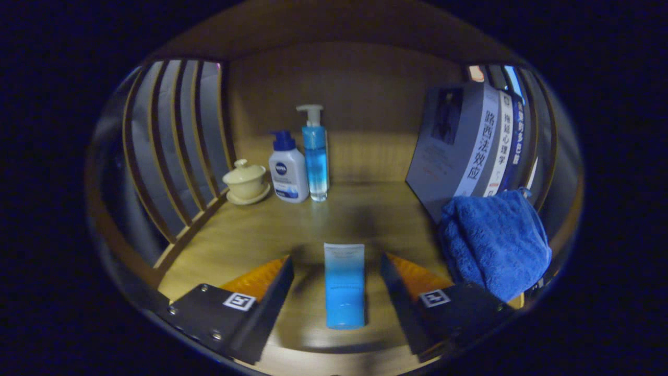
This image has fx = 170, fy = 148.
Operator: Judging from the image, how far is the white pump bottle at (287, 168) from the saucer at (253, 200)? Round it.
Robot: About 10 centimetres
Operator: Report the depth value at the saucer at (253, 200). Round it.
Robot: About 28 centimetres
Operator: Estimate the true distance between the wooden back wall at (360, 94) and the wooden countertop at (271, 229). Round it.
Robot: About 31 centimetres
